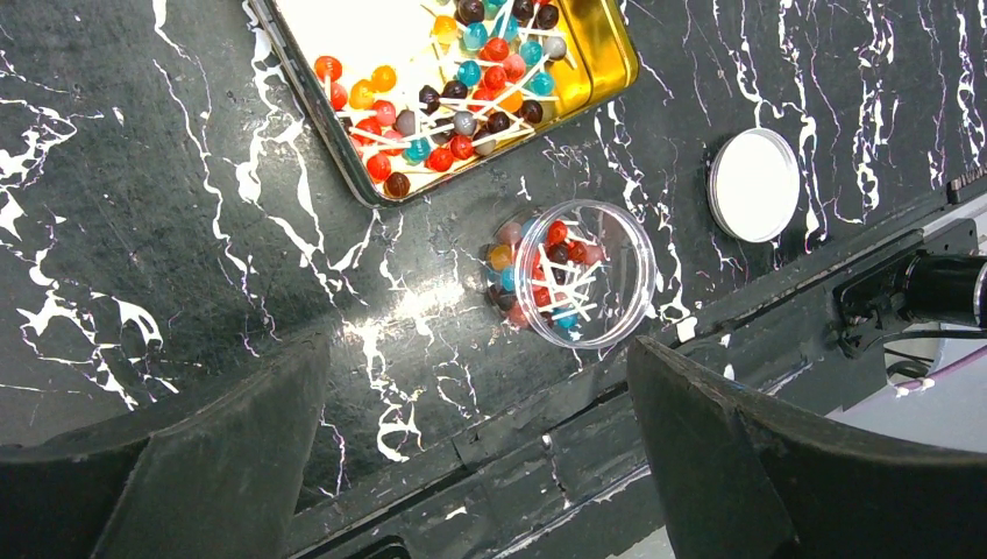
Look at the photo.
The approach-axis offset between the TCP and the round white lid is 23.3 cm.
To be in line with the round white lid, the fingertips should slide 21.1 cm right.
